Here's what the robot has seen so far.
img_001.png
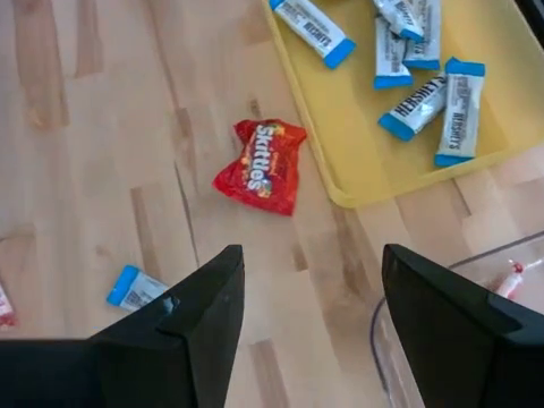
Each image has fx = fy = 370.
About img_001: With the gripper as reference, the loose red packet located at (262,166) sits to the left.
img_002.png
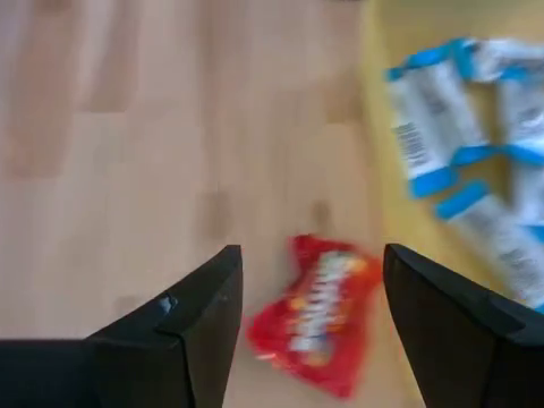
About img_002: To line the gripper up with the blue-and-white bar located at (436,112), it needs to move 3.5 inches right.
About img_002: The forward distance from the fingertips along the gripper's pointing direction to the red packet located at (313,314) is 2.9 inches.
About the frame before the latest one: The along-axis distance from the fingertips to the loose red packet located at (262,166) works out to 8.1 inches.
